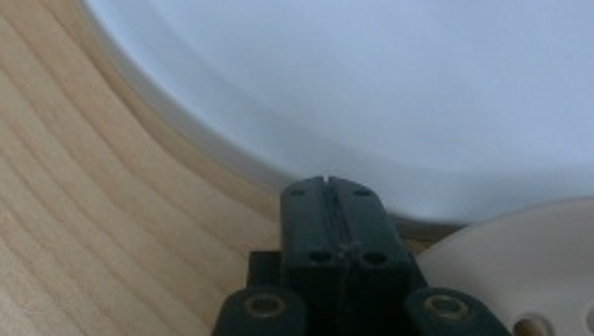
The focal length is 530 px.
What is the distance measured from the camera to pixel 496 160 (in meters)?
0.124

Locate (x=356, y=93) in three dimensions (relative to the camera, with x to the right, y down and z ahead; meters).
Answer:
(0.014, -0.017, 0.124)

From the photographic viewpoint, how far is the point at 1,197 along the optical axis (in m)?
0.109

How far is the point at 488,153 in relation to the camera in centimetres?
12.4

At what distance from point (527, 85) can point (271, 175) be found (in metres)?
0.068

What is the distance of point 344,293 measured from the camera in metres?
0.075

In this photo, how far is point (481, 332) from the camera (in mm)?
66

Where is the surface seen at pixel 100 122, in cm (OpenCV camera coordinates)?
(-4.5, -1.0, 11.9)

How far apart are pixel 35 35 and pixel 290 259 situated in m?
0.090

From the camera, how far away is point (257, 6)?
0.127m

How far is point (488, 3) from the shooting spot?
0.459ft

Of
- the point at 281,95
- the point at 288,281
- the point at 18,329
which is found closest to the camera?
the point at 288,281

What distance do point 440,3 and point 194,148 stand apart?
7.2 cm

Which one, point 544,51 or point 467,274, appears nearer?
point 467,274

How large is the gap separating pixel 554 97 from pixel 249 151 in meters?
0.077

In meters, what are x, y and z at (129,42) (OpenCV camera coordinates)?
(-0.037, -0.028, 0.116)

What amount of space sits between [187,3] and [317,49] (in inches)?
1.27

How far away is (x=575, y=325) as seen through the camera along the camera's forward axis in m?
0.095

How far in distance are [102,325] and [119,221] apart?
0.073 ft

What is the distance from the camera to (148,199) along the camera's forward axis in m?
0.114

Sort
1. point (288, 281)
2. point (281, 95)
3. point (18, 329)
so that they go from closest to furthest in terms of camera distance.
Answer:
point (288, 281)
point (18, 329)
point (281, 95)

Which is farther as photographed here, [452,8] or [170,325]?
[452,8]

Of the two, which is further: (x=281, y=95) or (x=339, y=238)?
(x=281, y=95)
